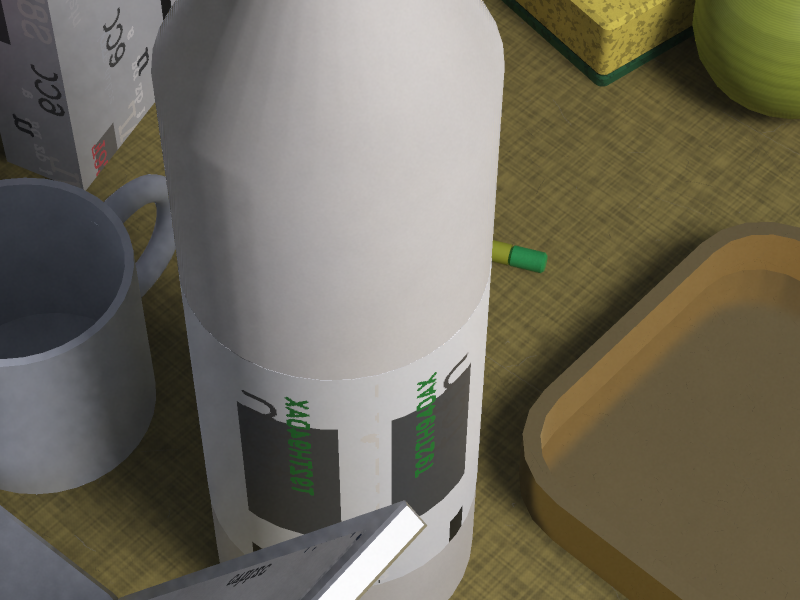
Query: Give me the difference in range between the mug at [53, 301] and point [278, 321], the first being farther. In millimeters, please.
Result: 213 millimeters.
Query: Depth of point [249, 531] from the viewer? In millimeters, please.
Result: 604 millimeters.
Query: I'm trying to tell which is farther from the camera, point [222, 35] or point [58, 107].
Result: Point [58, 107].
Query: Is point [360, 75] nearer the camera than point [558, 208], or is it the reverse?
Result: Point [360, 75].
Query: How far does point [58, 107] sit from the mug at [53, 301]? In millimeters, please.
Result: 73 millimeters.
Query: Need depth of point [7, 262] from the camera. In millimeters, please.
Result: 695 millimeters.
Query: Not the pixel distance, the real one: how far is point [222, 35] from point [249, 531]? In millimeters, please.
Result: 201 millimeters.
